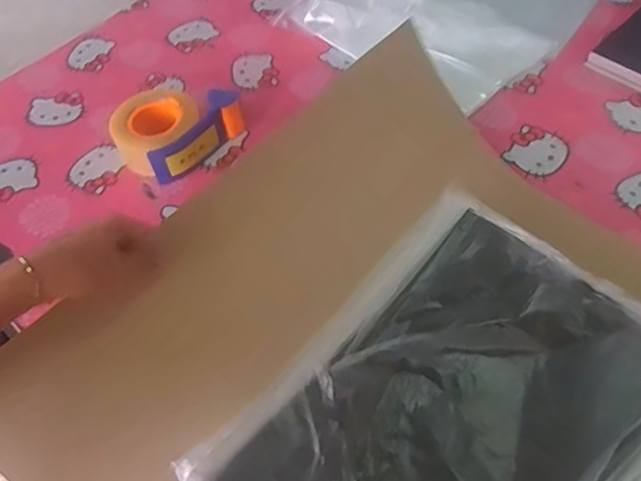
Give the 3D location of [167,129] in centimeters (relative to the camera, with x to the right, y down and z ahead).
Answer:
(-20.3, -14.8, 74.6)

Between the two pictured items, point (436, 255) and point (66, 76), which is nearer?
point (436, 255)

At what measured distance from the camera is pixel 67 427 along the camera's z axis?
528 mm

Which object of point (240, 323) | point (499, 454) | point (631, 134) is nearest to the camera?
point (499, 454)

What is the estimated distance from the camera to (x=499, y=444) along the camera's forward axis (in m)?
0.490

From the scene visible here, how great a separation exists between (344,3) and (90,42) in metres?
0.434

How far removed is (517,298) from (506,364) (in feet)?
0.206

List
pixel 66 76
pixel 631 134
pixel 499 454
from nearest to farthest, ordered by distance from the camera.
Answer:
pixel 499 454
pixel 631 134
pixel 66 76

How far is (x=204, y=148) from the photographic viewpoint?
0.757m

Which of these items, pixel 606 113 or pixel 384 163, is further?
pixel 606 113

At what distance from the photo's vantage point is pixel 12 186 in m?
0.759

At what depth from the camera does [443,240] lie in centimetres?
60.0

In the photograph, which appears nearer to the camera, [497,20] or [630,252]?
[630,252]

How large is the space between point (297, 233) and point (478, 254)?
7.29 inches

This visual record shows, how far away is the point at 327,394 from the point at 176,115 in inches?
17.30

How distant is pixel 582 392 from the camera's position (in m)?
0.497

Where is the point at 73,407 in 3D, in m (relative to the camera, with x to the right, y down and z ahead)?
(-0.230, 0.155, 0.525)

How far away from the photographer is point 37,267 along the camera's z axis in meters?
0.438

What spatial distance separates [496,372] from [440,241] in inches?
5.52

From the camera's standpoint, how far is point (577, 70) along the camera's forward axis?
849mm

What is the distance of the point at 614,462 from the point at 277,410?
0.269 meters

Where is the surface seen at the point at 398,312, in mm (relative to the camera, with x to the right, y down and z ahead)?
(74, 69, 560)

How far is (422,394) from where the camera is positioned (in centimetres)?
51.8
